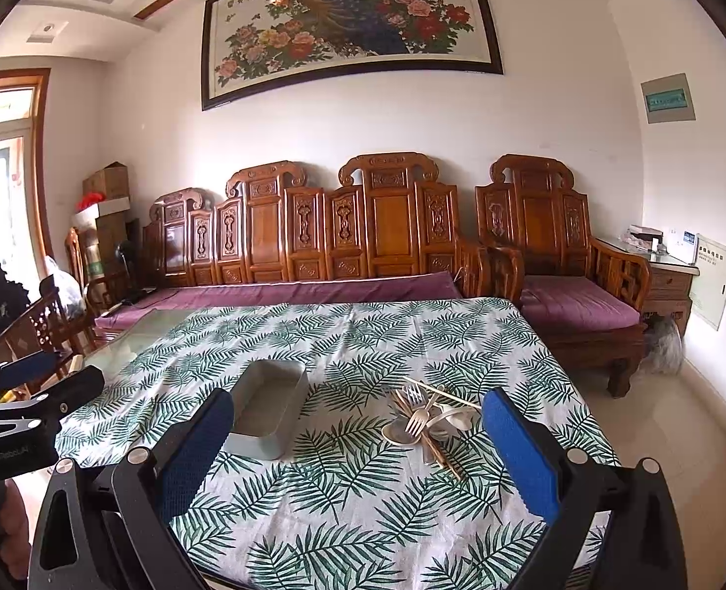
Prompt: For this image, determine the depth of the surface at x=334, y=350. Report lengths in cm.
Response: 70.3 cm.

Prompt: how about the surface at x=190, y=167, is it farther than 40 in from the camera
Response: Yes.

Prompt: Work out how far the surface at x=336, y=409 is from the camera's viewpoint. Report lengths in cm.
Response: 51.1 cm.

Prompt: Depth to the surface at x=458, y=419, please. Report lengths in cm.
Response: 44.0 cm.

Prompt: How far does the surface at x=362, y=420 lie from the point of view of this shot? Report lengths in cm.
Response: 47.9 cm.

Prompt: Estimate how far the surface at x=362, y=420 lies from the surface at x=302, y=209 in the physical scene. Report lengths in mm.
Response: 1339 mm.

